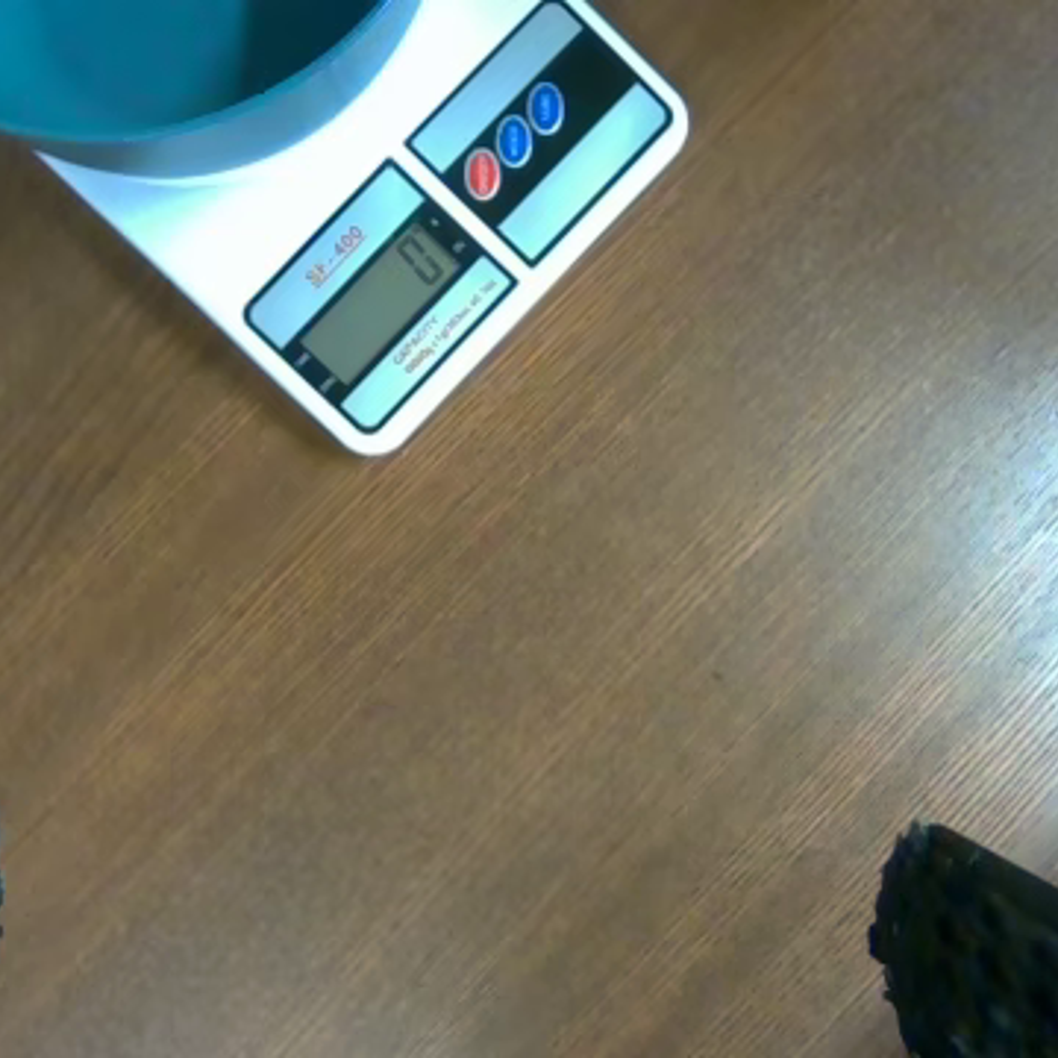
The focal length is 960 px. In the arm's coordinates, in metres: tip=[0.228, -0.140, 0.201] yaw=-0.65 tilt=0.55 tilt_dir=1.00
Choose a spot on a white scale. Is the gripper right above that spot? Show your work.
White scale: pixel (371, 251)
Spot straight below the gripper: (481, 695)
Gap right in the picture: about -0.035 m
Gap up in the picture: about 0.138 m
Picture right, in the arm's axes = (cos(yaw), sin(yaw)) = (cos(-0.65), sin(-0.65)) = (0.796, -0.605)
Picture up, in the arm's axes = (-sin(yaw), cos(yaw)) = (0.605, 0.796)
Move = gap right * picture right + gap up * picture up = -0.035 * (0.796, -0.605) + 0.138 * (0.605, 0.796) = (0.056, 0.131) m
Target = tip + move = (0.228, -0.140) + (0.056, 0.131) = (0.284, -0.009) m
Distance to move = sqrt(0.056^2 + 0.131^2) = 0.142 m
Lined up (within 0.02 m)? 0.142 >= 0.02, so no
